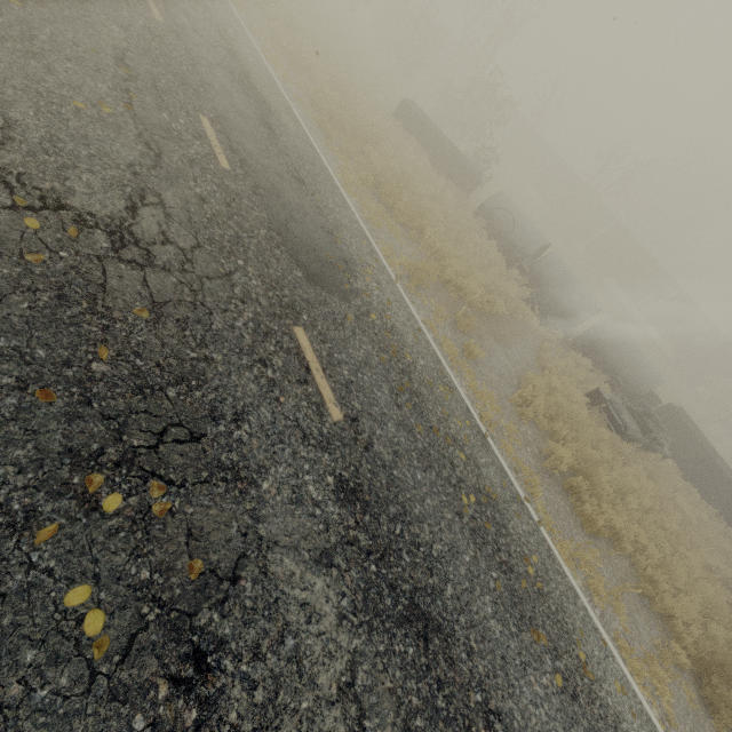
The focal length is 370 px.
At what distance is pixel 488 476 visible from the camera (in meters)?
6.36

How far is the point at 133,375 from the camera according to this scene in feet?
11.5

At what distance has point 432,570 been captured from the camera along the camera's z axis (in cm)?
438

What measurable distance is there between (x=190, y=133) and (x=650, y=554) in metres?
13.6

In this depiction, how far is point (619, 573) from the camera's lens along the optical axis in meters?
7.78

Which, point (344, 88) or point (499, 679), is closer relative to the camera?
point (499, 679)

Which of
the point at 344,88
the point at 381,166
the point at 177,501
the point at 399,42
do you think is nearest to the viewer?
the point at 177,501

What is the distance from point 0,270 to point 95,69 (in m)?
4.61

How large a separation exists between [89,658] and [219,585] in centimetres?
86

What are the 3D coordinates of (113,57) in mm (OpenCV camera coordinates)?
(-4299, -5254, 6238)

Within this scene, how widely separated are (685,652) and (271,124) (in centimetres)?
1474

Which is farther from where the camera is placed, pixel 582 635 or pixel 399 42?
pixel 399 42

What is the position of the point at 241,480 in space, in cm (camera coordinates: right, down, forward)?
(-121, 112, 356)

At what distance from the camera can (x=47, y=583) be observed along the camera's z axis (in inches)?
95.9

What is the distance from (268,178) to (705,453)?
67.3 feet

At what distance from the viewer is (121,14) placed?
725 centimetres

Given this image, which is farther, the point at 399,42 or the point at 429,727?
the point at 399,42

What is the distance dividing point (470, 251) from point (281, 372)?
1141 centimetres

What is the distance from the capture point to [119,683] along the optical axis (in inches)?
93.7

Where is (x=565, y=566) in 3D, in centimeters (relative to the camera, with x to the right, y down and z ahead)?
(348, 350, 639)

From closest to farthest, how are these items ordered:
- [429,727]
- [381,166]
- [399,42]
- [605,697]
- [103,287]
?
[429,727]
[103,287]
[605,697]
[381,166]
[399,42]

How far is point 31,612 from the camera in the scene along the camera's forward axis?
2.33 meters

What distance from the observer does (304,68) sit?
14.1m
